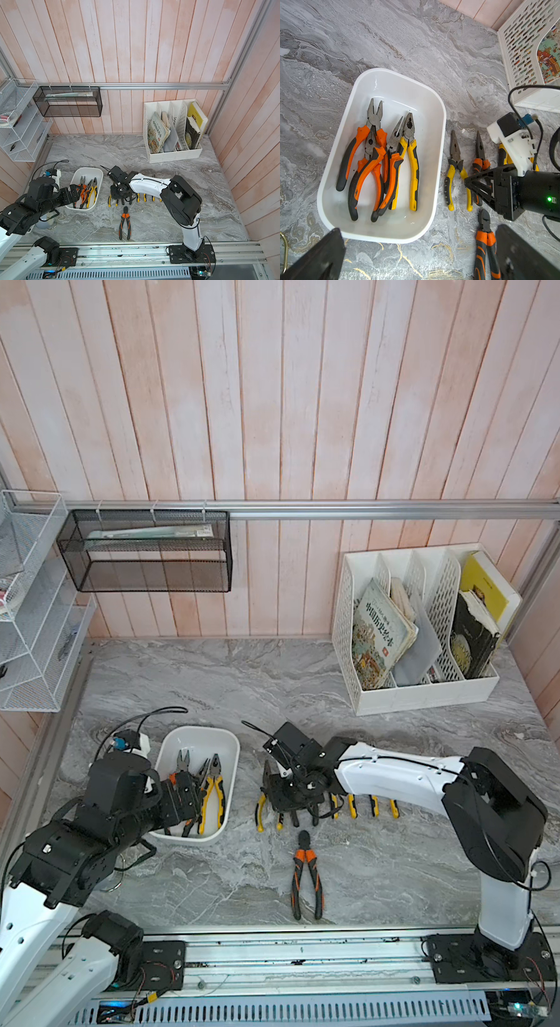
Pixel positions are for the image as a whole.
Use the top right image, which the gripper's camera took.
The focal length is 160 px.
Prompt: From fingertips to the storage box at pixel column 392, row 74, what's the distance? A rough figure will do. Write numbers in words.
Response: Twenty-four centimetres.

